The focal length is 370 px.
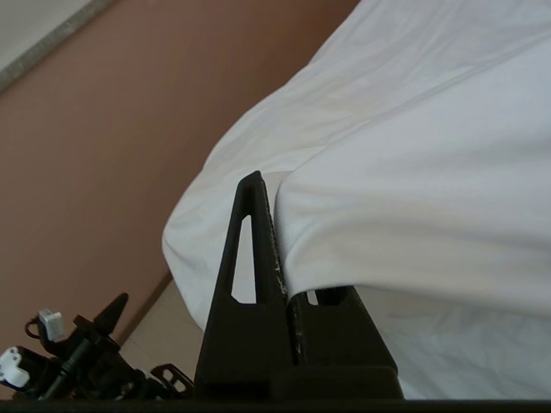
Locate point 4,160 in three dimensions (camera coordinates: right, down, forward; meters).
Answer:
(-0.951, -0.163, 1.212)

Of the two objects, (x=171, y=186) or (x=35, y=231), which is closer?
(x=35, y=231)

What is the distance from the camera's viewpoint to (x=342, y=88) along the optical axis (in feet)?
3.025

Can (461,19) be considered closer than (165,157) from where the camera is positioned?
Yes

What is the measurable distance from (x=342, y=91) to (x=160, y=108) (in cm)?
99.9

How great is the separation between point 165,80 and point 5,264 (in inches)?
38.92

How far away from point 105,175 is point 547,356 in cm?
146.6

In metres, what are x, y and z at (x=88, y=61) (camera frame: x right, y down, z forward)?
(-0.734, -0.569, 1.381)

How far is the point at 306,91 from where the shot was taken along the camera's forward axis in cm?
101.2

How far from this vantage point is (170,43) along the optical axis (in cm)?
162.5

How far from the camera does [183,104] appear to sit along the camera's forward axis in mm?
1705

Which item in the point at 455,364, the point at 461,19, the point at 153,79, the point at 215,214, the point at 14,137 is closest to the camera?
the point at 455,364

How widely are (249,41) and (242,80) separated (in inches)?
8.50

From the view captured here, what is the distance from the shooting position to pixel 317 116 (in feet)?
2.779

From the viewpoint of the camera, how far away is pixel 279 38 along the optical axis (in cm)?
209.9

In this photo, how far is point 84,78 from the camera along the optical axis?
4.513 feet

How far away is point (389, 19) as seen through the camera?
1102 mm

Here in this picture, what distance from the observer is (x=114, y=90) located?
1.463m

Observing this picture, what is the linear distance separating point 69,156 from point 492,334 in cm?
142.7

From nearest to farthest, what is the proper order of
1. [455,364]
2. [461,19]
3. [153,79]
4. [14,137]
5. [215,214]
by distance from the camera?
[455,364], [215,214], [461,19], [14,137], [153,79]

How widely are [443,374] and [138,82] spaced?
150.3cm

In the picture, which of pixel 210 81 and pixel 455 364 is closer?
pixel 455 364

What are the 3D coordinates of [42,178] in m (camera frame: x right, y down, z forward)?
(-0.871, -0.106, 1.304)
